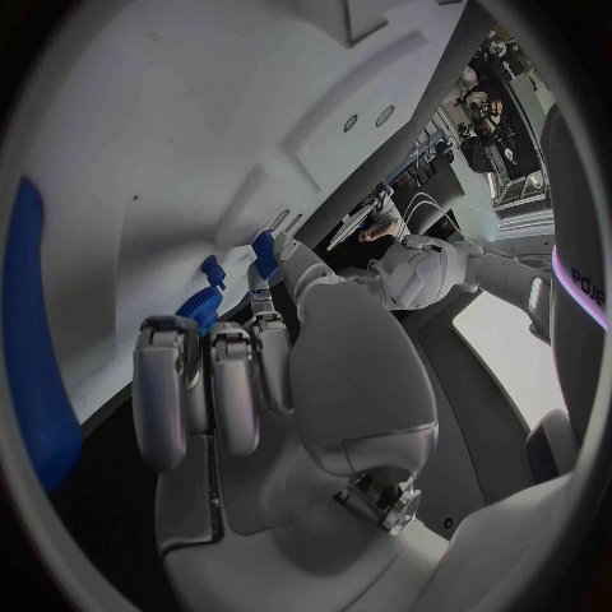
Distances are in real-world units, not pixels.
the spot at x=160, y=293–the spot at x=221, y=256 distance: 54 mm
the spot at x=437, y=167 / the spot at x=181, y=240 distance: 1660 mm
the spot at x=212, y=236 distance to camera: 98 mm
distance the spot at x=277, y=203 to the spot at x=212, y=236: 50 mm
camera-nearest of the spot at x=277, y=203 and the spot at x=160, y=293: the spot at x=160, y=293
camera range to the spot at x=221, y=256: 129 mm
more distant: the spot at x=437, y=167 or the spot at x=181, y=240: the spot at x=437, y=167
